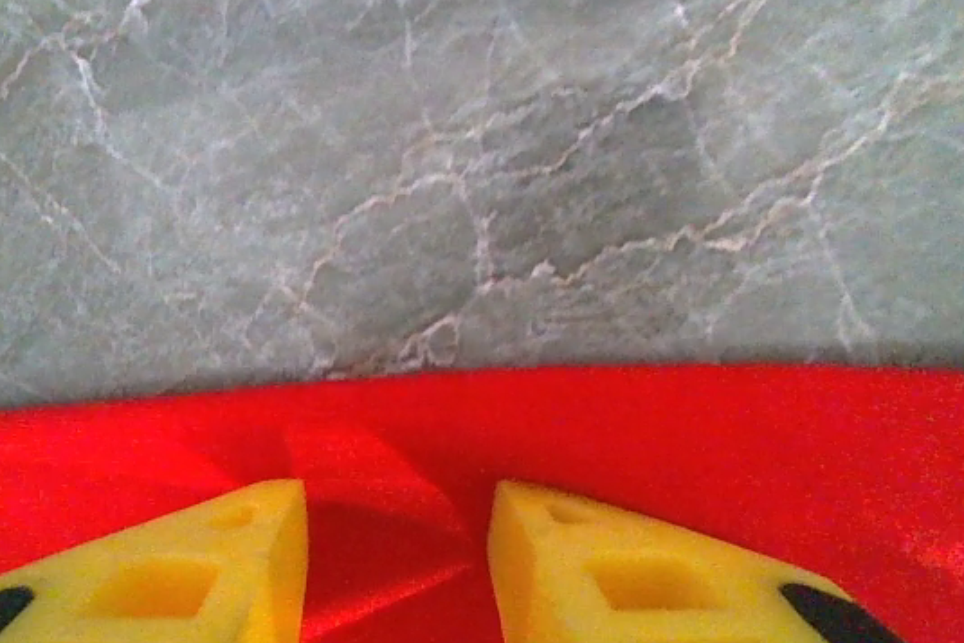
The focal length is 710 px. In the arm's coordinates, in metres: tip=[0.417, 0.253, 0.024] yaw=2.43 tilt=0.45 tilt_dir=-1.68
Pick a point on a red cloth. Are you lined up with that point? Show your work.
Red cloth: at (827, 469)
Going straight down, the gripper lands at: (404, 508)
Offset right in the image ≈ 0.050 m
Offset up in the image ≈ 0.010 m
Image right, in the arm's axes = (cos(yaw), sin(yaw)) = (cos(2.43), sin(2.43)) = (-0.757, 0.653)
Image up, in the arm's axes = (-sin(yaw), cos(yaw)) = (-0.653, -0.757)
Move = offset right × image right + offset up × image up = 0.050 × (-0.757, 0.653) + 0.010 × (-0.653, -0.757) = (-0.044, 0.025) m
Target = tip + move = (0.417, 0.253) + (-0.044, 0.025) = (0.373, 0.278) m
Distance to move = √((-0.044)² + 0.025²) = 0.051 m
Lined up (within 0.02 m)? 0.051 ≥ 0.02, so no
